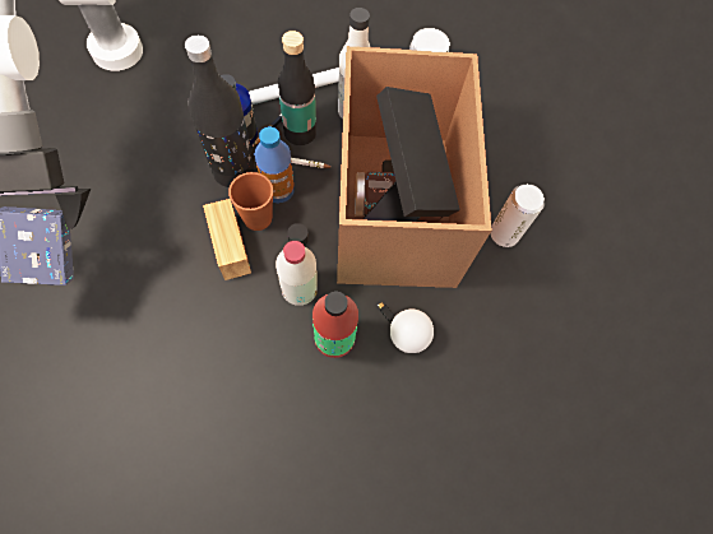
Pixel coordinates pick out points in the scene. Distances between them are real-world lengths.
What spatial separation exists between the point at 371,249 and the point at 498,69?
560mm

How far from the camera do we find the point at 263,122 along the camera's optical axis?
1.03 meters

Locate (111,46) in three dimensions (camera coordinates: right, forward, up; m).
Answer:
(-0.450, 1.029, 0.407)

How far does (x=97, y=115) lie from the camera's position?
102.4cm

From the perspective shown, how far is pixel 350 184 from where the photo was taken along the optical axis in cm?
99.1

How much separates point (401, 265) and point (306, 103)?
316 mm

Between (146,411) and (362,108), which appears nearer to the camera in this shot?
(146,411)

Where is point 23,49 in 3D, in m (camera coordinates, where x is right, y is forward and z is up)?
(-0.388, 0.655, 0.255)

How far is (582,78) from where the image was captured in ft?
3.65

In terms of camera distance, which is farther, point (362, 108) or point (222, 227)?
point (362, 108)

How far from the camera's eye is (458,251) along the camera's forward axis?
79.0cm

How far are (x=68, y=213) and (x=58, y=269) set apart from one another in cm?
7.6

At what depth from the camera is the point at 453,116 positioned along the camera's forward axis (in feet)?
3.17

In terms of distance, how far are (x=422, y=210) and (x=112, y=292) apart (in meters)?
0.51

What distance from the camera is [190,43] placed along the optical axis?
0.72m

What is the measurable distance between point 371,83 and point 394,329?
15.62 inches

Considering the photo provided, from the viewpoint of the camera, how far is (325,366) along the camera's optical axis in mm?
870

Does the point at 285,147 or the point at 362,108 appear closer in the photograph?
the point at 285,147

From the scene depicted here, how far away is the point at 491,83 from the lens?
43.13 inches

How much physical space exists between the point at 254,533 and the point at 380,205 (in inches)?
20.17

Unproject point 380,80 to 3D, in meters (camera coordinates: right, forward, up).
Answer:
(0.039, 0.888, 0.300)
